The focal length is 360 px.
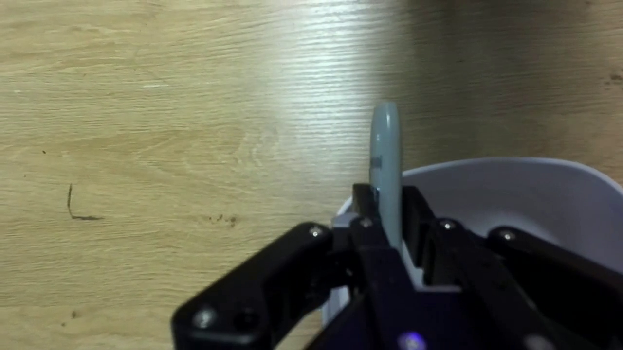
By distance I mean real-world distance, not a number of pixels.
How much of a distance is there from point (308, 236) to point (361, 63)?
0.199 metres

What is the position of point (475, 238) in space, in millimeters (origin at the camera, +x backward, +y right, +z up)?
(-125, 56, -22)

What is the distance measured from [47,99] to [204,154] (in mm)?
148

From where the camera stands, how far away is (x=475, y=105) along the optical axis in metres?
0.267

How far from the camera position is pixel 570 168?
7.68 inches

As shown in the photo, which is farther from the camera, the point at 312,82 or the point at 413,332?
the point at 312,82

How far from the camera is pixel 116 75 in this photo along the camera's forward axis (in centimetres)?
29.8

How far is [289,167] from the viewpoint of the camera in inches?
10.73

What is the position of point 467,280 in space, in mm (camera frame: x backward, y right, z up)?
(-92, 40, -27)

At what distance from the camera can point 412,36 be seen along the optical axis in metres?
0.280

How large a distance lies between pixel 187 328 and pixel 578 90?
30.5cm

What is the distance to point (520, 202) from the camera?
0.795ft

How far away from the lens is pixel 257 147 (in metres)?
0.277

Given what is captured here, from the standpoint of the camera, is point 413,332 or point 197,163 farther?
point 197,163

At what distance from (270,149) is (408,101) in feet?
0.365

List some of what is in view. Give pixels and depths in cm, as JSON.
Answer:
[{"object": "pale grey marker", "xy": [387, 141], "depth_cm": 17.3}]

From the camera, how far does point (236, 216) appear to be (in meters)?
0.271

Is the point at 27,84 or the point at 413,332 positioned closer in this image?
the point at 413,332
